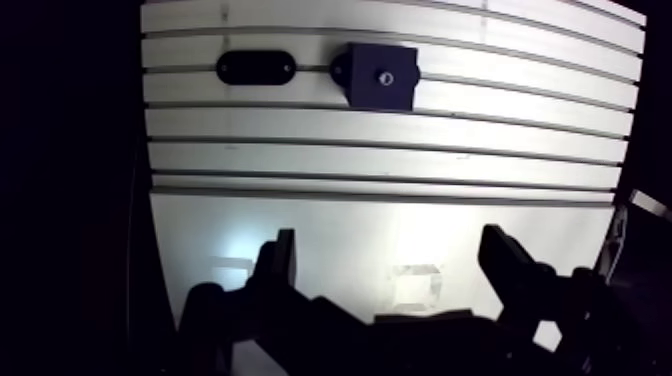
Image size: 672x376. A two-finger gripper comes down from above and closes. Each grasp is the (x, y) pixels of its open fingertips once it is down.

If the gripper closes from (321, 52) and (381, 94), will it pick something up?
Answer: No

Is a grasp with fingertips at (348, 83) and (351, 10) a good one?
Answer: No

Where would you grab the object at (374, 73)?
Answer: [[373, 38], [386, 110]]

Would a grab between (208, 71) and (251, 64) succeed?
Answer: No

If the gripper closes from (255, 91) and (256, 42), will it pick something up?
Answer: Yes

